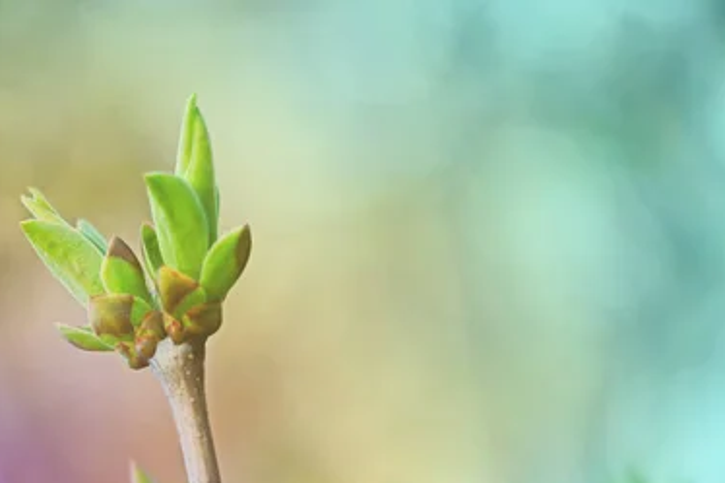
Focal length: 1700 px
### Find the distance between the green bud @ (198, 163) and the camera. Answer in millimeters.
200 millimetres, roughly.

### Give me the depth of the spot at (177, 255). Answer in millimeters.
Depth: 195 millimetres.

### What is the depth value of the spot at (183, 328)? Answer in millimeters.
Its depth is about 194 millimetres.

